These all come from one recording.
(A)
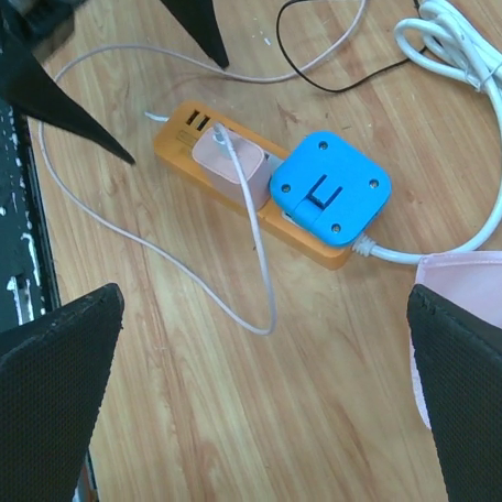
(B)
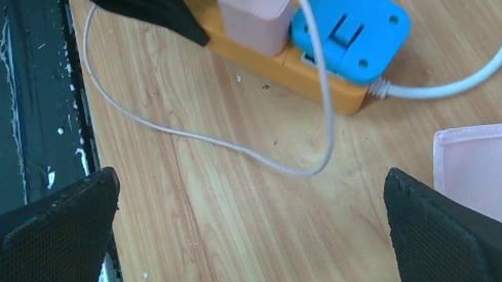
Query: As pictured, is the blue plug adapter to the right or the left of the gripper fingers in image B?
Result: Right.
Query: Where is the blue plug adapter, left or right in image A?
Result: Right.
